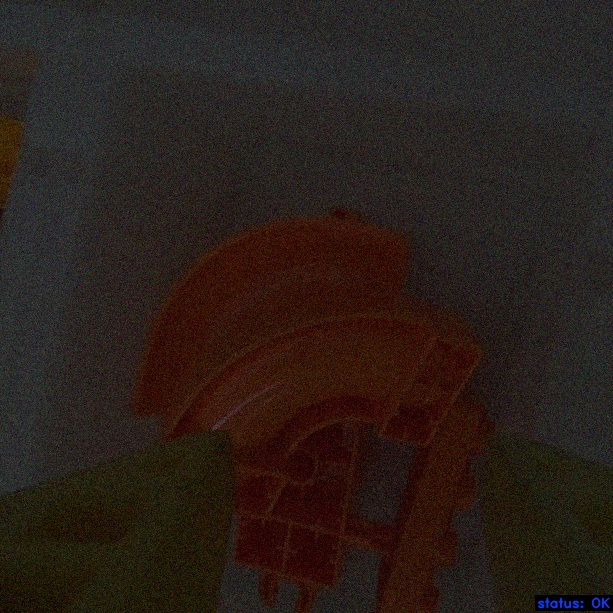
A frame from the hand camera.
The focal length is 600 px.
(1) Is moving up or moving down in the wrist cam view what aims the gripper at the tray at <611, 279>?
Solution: Up
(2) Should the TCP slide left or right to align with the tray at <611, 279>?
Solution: Right
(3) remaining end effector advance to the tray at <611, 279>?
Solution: 24 mm
